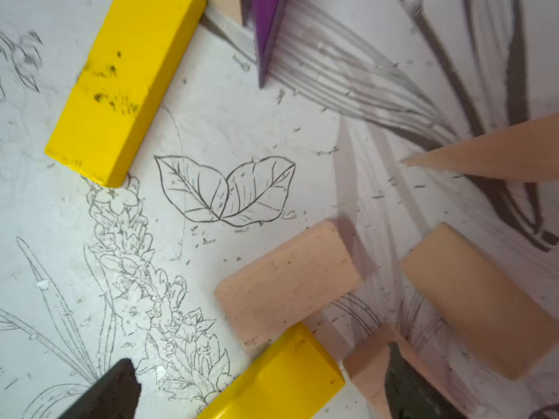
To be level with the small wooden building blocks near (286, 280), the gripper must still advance 36 mm.
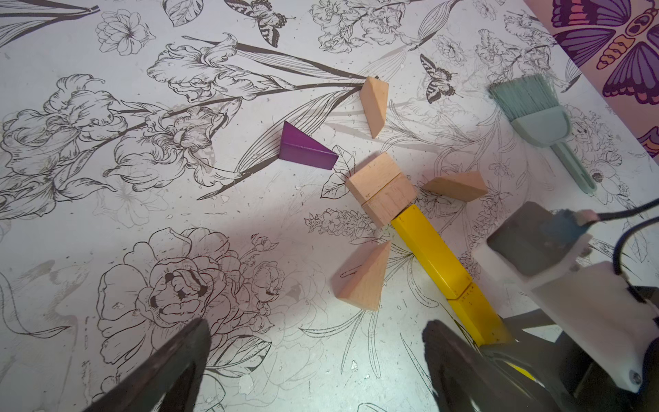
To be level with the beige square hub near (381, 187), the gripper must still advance 164 mm.
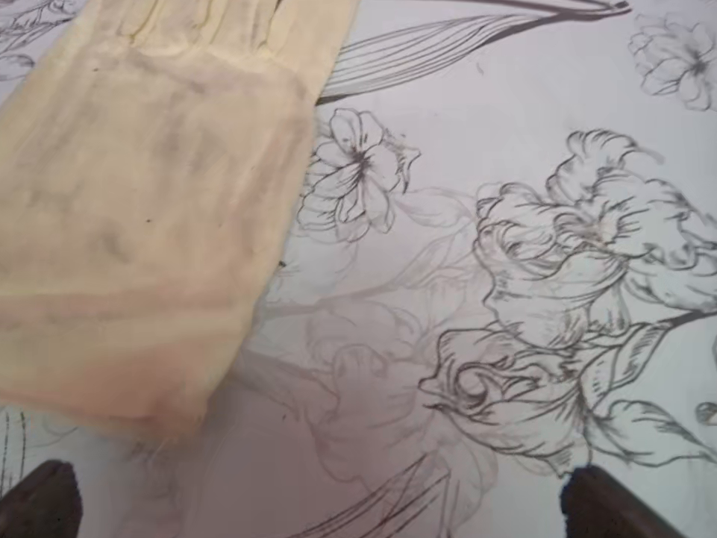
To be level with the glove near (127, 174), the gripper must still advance 120 mm.
